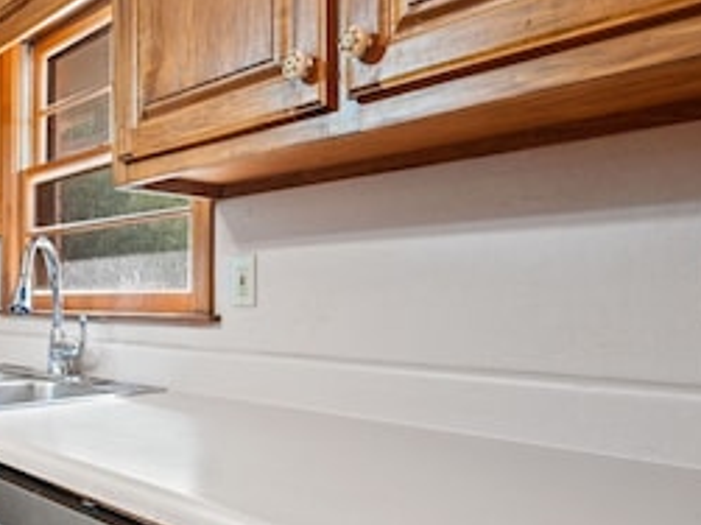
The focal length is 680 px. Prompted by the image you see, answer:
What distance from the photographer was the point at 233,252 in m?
1.44

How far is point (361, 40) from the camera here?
0.93 meters

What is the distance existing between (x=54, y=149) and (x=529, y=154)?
1440mm

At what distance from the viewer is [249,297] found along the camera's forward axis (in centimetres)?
140

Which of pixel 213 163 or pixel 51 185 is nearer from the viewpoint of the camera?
pixel 213 163

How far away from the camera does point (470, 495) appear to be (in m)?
0.81

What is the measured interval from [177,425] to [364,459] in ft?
1.10

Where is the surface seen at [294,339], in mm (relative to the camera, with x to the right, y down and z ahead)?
(-122, 151, 1343)

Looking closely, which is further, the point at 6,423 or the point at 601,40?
the point at 6,423

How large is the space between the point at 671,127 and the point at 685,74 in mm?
201

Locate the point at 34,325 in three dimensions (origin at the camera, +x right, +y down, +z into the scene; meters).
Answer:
(-0.96, 0.19, 1.89)

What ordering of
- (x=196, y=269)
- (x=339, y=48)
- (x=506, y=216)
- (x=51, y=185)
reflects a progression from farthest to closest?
1. (x=51, y=185)
2. (x=196, y=269)
3. (x=506, y=216)
4. (x=339, y=48)

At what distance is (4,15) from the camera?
147 centimetres

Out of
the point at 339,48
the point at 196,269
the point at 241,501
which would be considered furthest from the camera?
the point at 196,269

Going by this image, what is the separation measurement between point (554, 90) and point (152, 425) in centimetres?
73

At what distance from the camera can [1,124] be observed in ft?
6.74

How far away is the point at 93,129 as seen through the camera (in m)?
1.87

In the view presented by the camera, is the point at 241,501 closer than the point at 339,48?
Yes

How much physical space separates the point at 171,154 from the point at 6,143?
4.00ft

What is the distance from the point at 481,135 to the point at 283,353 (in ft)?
1.76

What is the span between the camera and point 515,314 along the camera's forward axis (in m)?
1.13

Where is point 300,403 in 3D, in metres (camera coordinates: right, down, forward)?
(-0.11, 0.27, 1.31)

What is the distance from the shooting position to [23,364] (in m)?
1.88
